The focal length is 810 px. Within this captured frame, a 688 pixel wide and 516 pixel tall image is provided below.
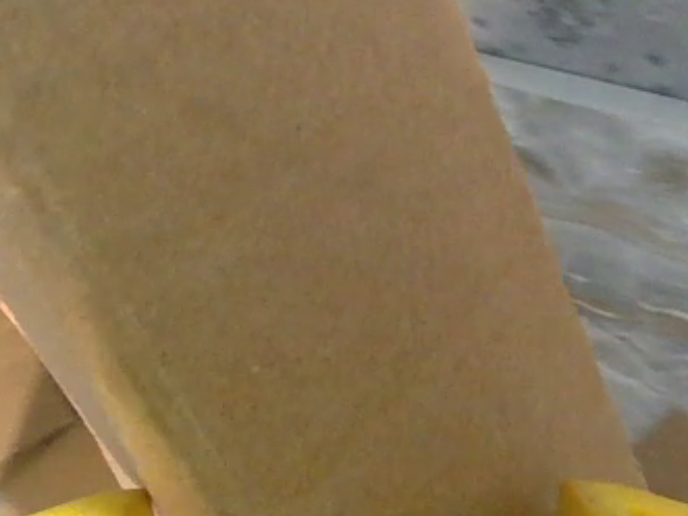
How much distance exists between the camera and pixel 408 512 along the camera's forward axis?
0.093m

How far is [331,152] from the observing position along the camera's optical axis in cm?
8.5

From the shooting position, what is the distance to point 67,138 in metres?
0.069

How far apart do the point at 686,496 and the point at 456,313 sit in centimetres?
33.0

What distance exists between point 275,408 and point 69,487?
25.3 cm

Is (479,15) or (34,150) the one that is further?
(479,15)

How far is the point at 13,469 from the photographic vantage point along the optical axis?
31.3 centimetres

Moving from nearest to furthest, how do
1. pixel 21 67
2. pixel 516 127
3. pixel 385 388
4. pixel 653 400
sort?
1. pixel 21 67
2. pixel 385 388
3. pixel 653 400
4. pixel 516 127

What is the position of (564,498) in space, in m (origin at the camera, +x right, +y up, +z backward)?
(0.024, -0.026, -0.090)

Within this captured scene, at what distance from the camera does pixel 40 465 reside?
0.314 metres

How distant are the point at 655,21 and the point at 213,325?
1.435 feet

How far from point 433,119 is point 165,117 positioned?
34 mm

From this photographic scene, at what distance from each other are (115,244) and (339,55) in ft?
0.103

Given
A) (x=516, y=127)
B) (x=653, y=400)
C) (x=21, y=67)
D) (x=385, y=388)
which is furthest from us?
(x=516, y=127)

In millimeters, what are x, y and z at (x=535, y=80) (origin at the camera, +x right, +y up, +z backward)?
(125, 116, -523)

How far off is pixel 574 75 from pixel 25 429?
1.256 ft

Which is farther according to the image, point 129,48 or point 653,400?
point 653,400

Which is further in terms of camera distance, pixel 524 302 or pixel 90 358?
pixel 524 302

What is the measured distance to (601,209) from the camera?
1.526ft

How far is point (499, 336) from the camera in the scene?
10.2cm

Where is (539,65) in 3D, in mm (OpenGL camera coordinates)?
(130, 128, -534)

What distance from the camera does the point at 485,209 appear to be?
0.100 metres

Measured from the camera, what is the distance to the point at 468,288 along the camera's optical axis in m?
0.099
